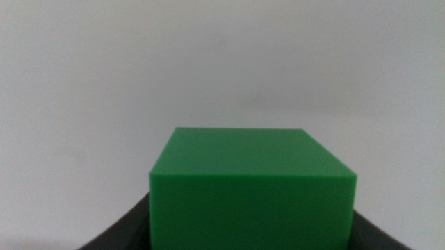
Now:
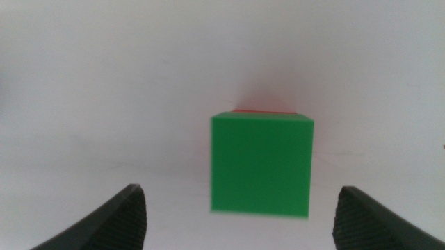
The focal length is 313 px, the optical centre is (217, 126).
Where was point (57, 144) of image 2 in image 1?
out of view
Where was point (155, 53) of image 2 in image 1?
out of view
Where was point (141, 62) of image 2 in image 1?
out of view
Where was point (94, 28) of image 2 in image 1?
out of view
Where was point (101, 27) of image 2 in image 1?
out of view
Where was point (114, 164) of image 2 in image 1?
out of view
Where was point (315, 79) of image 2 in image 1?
out of view
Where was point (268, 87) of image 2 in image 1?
out of view
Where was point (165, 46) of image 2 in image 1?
out of view
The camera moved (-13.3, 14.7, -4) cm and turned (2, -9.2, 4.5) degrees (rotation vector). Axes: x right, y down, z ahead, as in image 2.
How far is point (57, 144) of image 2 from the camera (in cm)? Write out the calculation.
In image 1: out of view, so can't triangulate
Depth by eye ≈ 25.7 cm
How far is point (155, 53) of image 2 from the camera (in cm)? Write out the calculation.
In image 1: out of view, so can't triangulate
Depth by eye ≈ 24.0 cm
